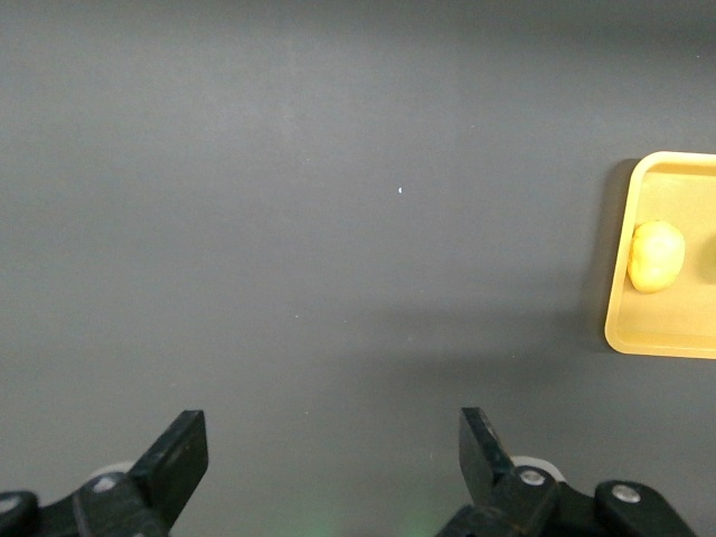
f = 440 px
Depth reading at the tray?
[A] 32.6 centimetres
[B] 59.4 centimetres
[C] 17.8 centimetres
[D] 9.8 centimetres
B
Range to the potato?
[A] 104.2 centimetres
[B] 26.8 centimetres
[C] 13.6 centimetres
[D] 52.9 centimetres
D
What is the true length of the potato, not its size in pixels?
[A] 1.4 centimetres
[B] 4.8 centimetres
[C] 8.8 centimetres
[D] 2.6 centimetres
C
